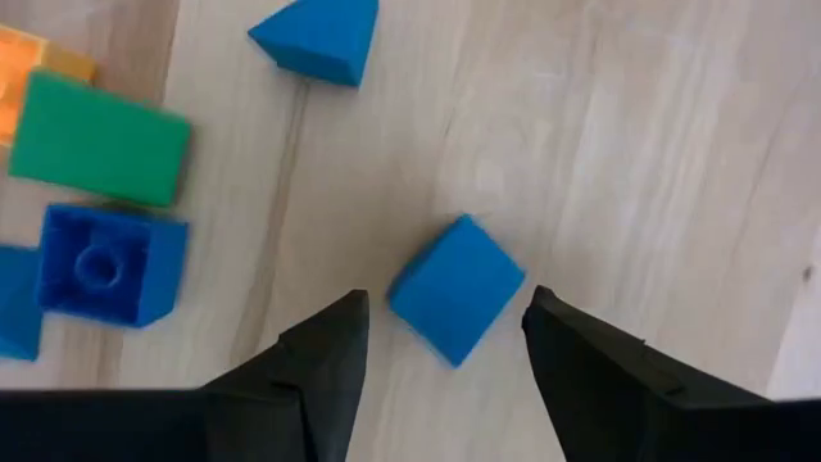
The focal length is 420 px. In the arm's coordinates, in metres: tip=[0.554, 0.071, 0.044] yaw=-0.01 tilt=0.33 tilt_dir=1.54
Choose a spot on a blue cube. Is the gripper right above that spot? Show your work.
Blue cube: pixel (456, 289)
Where the gripper would land: (444, 290)
Gap right in the picture ~ 0.004 m
Gap up in the picture ~ 0.000 m
Picture right, in the arm's axes = (cos(yaw), sin(yaw)) = (cos(-0.01), sin(-0.01)) = (1.000, -0.010)
Picture up, in the arm's axes = (-sin(yaw), cos(yaw)) = (0.010, 1.000)
Move = gap right * picture right + gap up * picture up = 0.004 * (1.000, -0.010) + 0.000 * (0.010, 1.000) = (0.004, 0.000) m
Goal = tip + move = (0.554, 0.071) + (0.004, 0.000) = (0.558, 0.071) m
Distance to move = sqrt(0.004**2 + 0.000**2) = 0.004 m
Lined up (within 0.02 m)? 0.004 < 0.02, so yes
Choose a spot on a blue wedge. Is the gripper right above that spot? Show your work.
Blue wedge: pixel (322, 40)
Where the gripper would land: (444, 290)
Gap right in the picture ~ -0.036 m
Gap up in the picture ~ 0.072 m
Picture right, in the arm's axes = (cos(yaw), sin(yaw)) = (cos(-0.01), sin(-0.01)) = (1.000, -0.010)
Picture up, in the arm's axes = (-sin(yaw), cos(yaw)) = (0.010, 1.000)
Move = gap right * picture right + gap up * picture up = -0.036 * (1.000, -0.010) + 0.072 * (0.010, 1.000) = (-0.035, 0.072) m
Goal = tip + move = (0.554, 0.071) + (-0.035, 0.072) = (0.519, 0.143) m
Distance to move = sqrt((-0.035)**2 + 0.072**2) = 0.080 m
Lined up (within 0.02 m)? 0.080 >= 0.02, so no
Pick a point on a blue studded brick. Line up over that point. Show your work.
Blue studded brick: pixel (109, 262)
Where the gripper would land: (444, 290)
Gap right in the picture ~ -0.102 m
Gap up in the picture ~ 0.008 m
Picture right, in the arm's axes = (cos(yaw), sin(yaw)) = (cos(-0.01), sin(-0.01)) = (1.000, -0.010)
Picture up, in the arm's axes = (-sin(yaw), cos(yaw)) = (0.010, 1.000)
Move = gap right * picture right + gap up * picture up = -0.102 * (1.000, -0.010) + 0.008 * (0.010, 1.000) = (-0.102, 0.009) m
Goal = tip + move = (0.554, 0.071) + (-0.102, 0.009) = (0.452, 0.080) m
Distance to move = sqrt((-0.102)**2 + 0.009**2) = 0.102 m
Lined up before the move (within 0.02 m)? 0.102 >= 0.02, so no
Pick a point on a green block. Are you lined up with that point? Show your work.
Green block: pixel (96, 139)
Where the gripper would land: (444, 290)
Gap right in the picture ~ -0.100 m
Gap up in the picture ~ 0.044 m
Picture right, in the arm's axes = (cos(yaw), sin(yaw)) = (cos(-0.01), sin(-0.01)) = (1.000, -0.010)
Picture up, in the arm's axes = (-sin(yaw), cos(yaw)) = (0.010, 1.000)
Move = gap right * picture right + gap up * picture up = -0.100 * (1.000, -0.010) + 0.044 * (0.010, 1.000) = (-0.100, 0.045) m
Goal = tip + move = (0.554, 0.071) + (-0.100, 0.045) = (0.454, 0.116) m
Distance to move = sqrt((-0.100)**2 + 0.045**2) = 0.110 m
Lined up (within 0.02 m)? 0.110 >= 0.02, so no
